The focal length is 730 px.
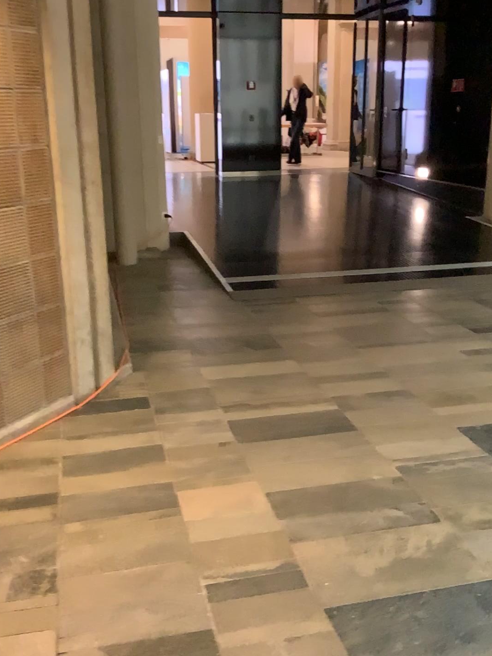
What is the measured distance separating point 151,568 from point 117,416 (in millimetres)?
1313

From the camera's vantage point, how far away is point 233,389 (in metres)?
4.04

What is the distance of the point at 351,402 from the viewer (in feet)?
12.6

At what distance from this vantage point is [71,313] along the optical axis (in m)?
3.82

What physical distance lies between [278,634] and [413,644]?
0.39 meters

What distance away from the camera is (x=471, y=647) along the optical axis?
2.09m

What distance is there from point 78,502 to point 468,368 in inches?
96.3

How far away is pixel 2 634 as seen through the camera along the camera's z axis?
2.18m

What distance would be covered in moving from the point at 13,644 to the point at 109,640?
0.28 m

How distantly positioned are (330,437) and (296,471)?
387mm

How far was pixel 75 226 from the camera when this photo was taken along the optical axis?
3.74m

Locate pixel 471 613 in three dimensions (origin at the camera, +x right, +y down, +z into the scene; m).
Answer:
(0.69, 0.87, 2.23)

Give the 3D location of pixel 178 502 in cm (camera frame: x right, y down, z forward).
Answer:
(-26, 69, 288)

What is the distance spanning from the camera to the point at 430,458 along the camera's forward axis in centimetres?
323

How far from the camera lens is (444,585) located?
236cm

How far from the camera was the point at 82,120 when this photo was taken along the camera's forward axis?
368cm

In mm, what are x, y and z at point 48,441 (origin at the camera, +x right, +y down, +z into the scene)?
(-922, 525, 3427)

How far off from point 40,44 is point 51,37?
6cm
